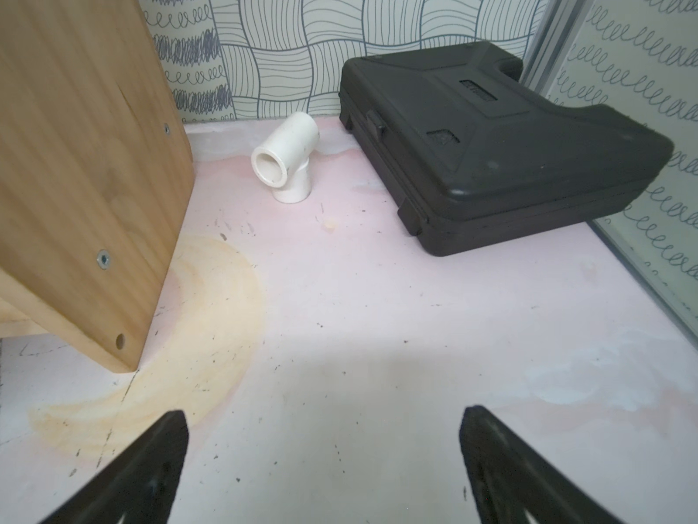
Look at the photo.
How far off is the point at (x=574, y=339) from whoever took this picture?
Depth: 0.204 m.
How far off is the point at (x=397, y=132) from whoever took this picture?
Depth: 0.237 m.
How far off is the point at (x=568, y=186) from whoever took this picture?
Depth: 0.219 m.
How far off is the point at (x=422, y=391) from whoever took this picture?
Depth: 0.177 m.
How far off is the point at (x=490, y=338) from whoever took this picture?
Depth: 0.201 m.
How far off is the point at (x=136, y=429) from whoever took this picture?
Depth: 0.150 m.
